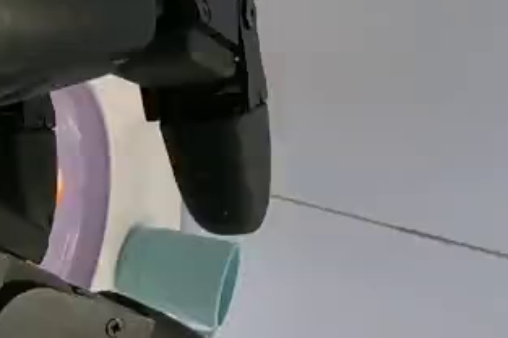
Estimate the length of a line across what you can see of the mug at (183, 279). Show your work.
True span ≈ 11.6 cm
Endpoints: (116, 263), (233, 292)
Apparent span = √((233 − 116)² + (292 − 263)²) = 121 px
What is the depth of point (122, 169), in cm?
54.9
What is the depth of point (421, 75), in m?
0.532
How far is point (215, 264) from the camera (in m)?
0.547
